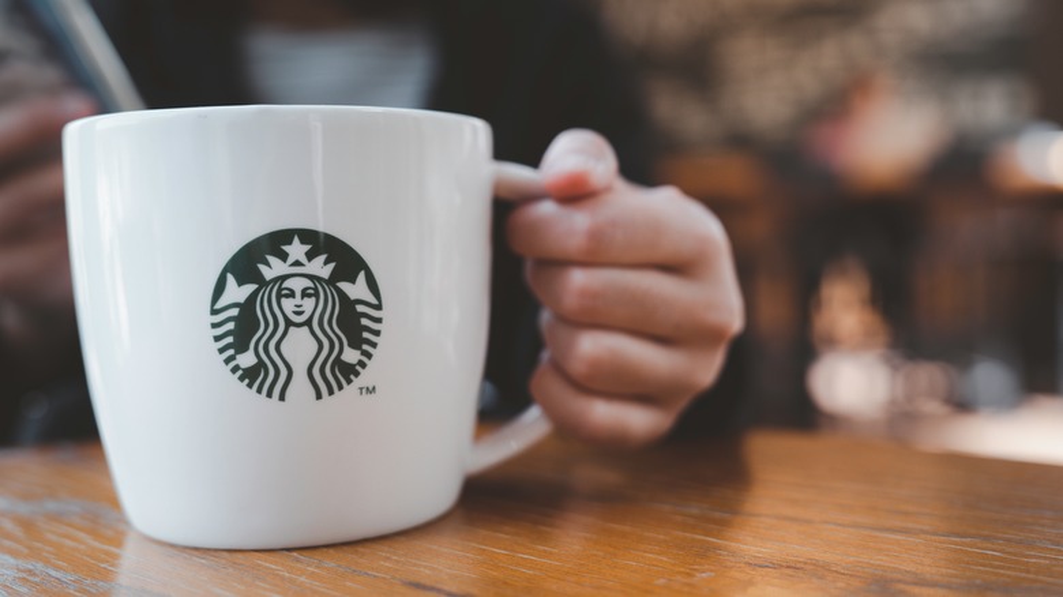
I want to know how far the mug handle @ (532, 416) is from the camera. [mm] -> 336 mm
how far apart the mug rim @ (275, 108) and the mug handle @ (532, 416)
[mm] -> 119 mm
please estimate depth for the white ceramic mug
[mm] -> 257 mm
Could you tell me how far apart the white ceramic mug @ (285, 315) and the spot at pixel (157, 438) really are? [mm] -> 42 mm
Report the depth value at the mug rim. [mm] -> 254 mm
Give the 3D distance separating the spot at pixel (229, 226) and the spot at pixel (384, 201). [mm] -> 32 mm
